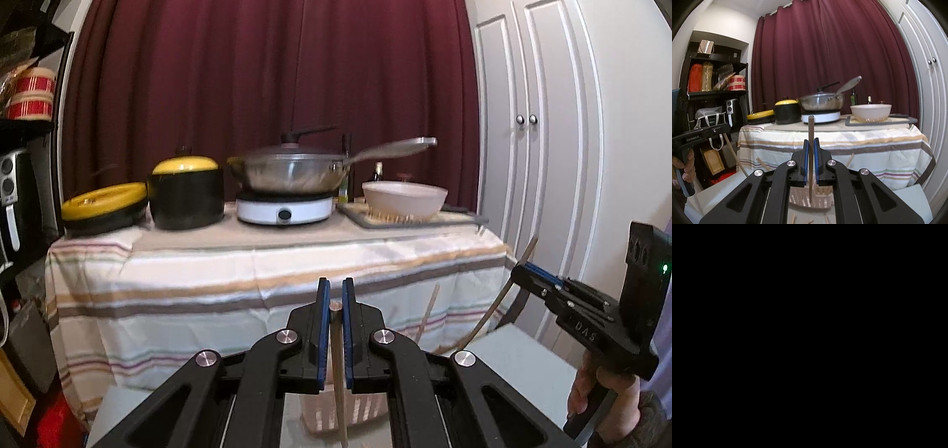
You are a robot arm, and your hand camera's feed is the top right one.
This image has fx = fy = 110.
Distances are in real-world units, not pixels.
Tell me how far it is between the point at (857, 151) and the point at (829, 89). 0.654 metres
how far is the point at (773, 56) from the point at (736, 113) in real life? 0.803 metres
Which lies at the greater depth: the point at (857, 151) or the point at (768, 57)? The point at (768, 57)
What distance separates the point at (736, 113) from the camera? 0.918 metres
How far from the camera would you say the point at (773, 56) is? 1.107 metres
